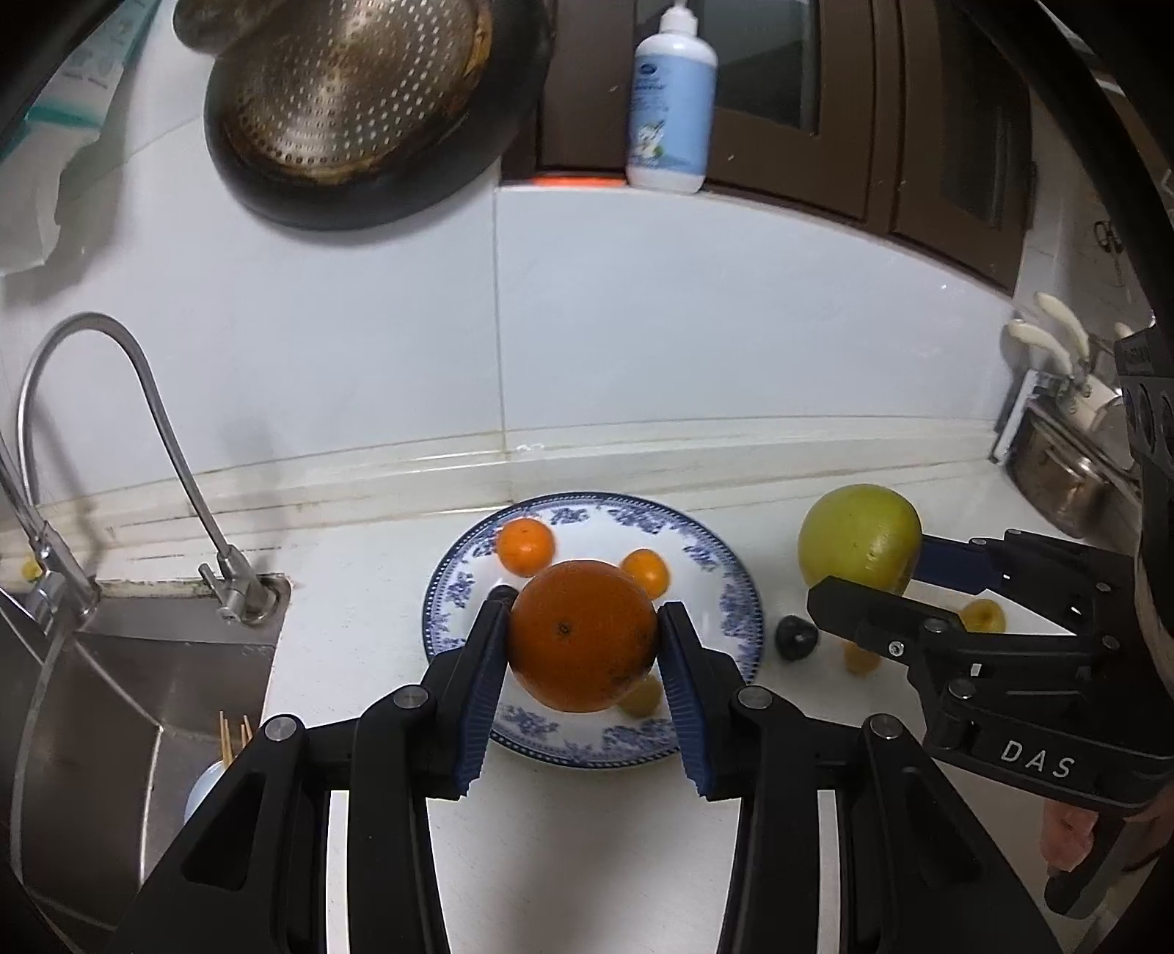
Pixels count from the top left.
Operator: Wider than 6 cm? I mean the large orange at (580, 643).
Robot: no
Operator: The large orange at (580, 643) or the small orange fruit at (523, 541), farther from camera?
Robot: the small orange fruit
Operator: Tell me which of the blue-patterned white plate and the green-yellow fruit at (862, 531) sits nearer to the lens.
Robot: the green-yellow fruit
